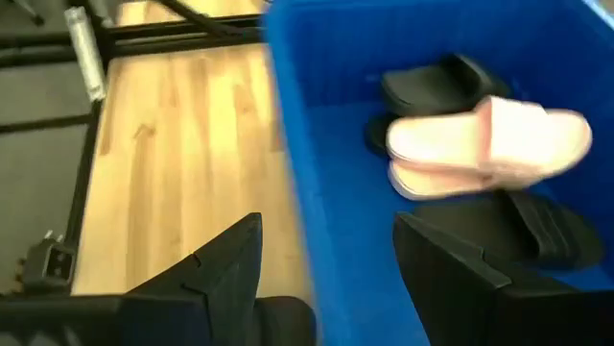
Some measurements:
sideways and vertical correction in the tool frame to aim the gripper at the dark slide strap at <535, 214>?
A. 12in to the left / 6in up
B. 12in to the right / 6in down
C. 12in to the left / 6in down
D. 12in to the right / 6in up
B
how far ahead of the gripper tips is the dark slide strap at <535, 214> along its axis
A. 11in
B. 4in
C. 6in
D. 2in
A
